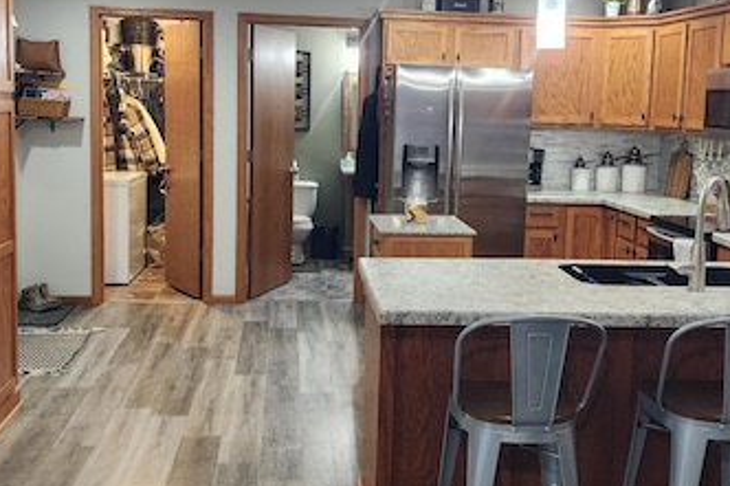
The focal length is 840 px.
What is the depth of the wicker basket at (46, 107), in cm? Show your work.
Edge pixels: (16, 106), (69, 110)
Actual size ≈ 35.0 cm
Apparent size = sqrt((69 - 16)^2 + (110 - 106)^2) = 53 px
Distance = focal length * actual size / apparent size = 840 * 35.0 / 53 = 554.7 cm
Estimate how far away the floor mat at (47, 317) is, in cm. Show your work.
Edge pixels: (17, 318), (74, 310)
Actual size ≈ 37.8 cm
Apparent size = sqrt((74 - 17)^2 + (318 - 310)^2) = 58 px
Distance = focal length * actual size / apparent size = 840 * 37.8 / 58 = 547.4 cm
